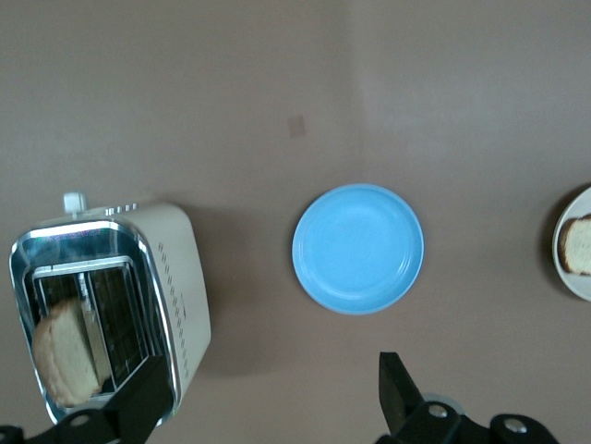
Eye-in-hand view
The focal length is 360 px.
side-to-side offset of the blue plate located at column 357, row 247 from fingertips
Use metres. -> 0.10 m to the right
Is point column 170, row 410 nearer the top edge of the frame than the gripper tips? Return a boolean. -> false
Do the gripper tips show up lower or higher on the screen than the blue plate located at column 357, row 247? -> lower
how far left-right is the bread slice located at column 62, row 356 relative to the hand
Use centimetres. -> 22 cm to the left
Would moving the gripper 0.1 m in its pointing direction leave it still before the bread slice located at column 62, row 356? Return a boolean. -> true
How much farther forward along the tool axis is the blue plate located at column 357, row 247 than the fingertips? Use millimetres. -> roughly 390 mm
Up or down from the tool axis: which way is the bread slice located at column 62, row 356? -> down
